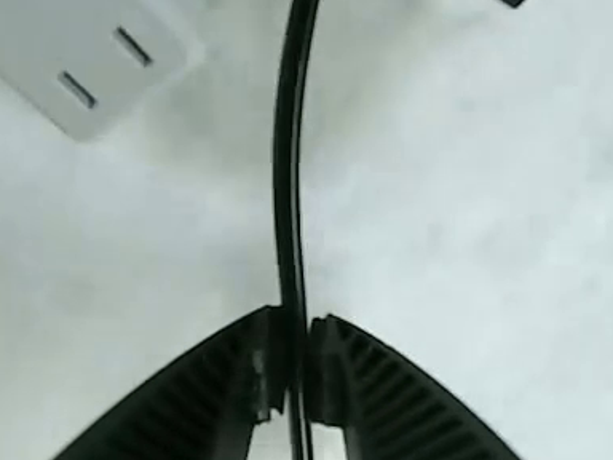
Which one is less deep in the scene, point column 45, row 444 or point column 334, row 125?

point column 334, row 125

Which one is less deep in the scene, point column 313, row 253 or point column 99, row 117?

point column 99, row 117

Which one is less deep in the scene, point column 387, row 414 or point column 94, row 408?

point column 387, row 414

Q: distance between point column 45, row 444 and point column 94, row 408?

1.7 centimeters

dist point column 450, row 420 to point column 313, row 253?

5.8 centimeters

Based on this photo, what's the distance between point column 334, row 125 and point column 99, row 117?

4.5 centimeters

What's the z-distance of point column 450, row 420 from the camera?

10.2 centimeters

